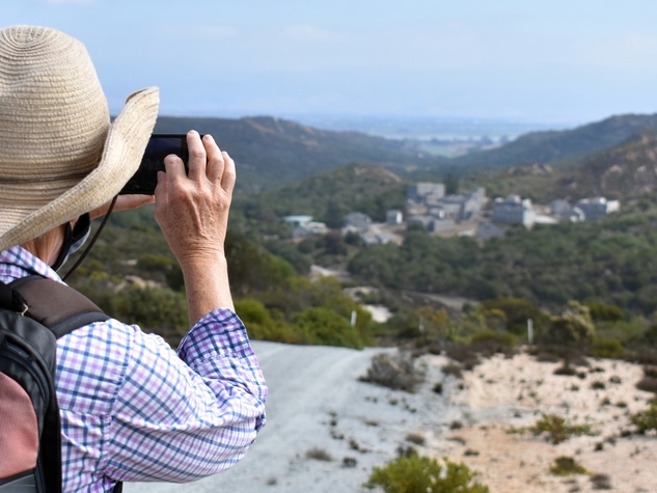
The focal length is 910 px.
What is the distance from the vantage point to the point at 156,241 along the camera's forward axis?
128ft

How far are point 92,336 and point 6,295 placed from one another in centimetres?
13

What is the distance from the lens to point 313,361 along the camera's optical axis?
1654 cm

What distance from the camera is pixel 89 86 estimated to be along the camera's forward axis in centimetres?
144

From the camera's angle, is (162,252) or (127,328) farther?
(162,252)

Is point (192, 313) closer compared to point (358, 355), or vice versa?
point (192, 313)

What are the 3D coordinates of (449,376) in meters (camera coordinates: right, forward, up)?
(2.13, 16.33, -2.29)

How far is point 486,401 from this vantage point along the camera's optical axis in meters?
15.1

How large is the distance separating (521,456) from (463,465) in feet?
8.13

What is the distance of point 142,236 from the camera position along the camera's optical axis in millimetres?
40768

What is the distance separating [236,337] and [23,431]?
430 mm

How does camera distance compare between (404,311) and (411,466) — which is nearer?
(411,466)

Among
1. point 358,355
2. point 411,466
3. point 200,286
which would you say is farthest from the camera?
point 358,355

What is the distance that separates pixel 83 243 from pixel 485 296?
50.1 metres

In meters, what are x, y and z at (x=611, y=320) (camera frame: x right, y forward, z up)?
(9.29, 30.96, -2.43)

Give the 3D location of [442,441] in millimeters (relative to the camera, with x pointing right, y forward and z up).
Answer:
(1511, 12329, -2597)

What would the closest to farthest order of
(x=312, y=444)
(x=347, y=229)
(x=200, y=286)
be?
(x=200, y=286), (x=312, y=444), (x=347, y=229)

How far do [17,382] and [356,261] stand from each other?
197ft

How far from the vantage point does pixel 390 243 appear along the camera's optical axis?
231ft

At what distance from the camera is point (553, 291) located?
47705 millimetres

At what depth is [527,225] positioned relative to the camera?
252ft

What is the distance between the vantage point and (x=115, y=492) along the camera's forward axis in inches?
58.8

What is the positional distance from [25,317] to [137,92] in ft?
1.76
